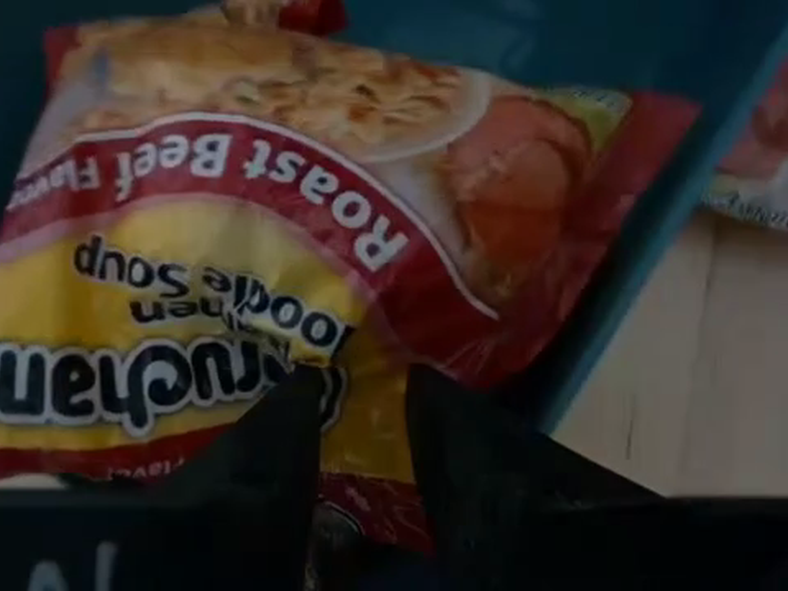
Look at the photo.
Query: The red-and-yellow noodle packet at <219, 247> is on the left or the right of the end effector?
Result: left
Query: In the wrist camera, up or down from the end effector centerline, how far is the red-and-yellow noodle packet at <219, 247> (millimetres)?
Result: up: 31 millimetres
